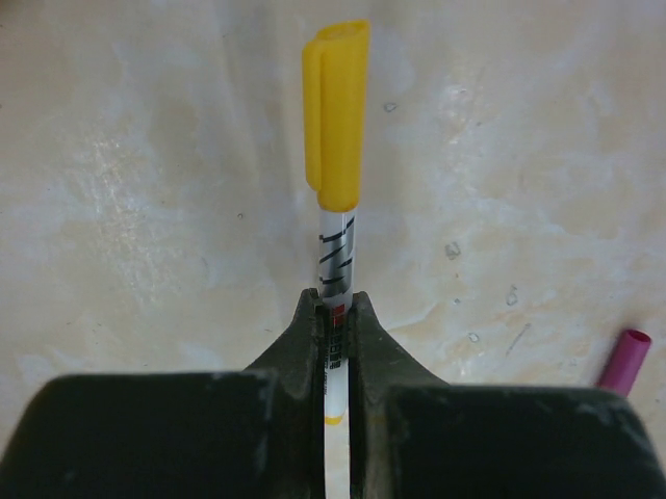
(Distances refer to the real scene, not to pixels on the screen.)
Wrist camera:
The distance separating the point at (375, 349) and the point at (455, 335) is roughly 0.101 metres.
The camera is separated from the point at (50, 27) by 0.115 metres.
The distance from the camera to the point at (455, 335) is 0.181 metres.
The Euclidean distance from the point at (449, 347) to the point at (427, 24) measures 0.130 metres.
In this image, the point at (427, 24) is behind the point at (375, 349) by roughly 0.035 metres.
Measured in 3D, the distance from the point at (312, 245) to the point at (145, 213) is 0.060 metres.
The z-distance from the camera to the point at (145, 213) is 0.141 metres.
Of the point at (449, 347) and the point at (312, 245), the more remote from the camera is the point at (449, 347).
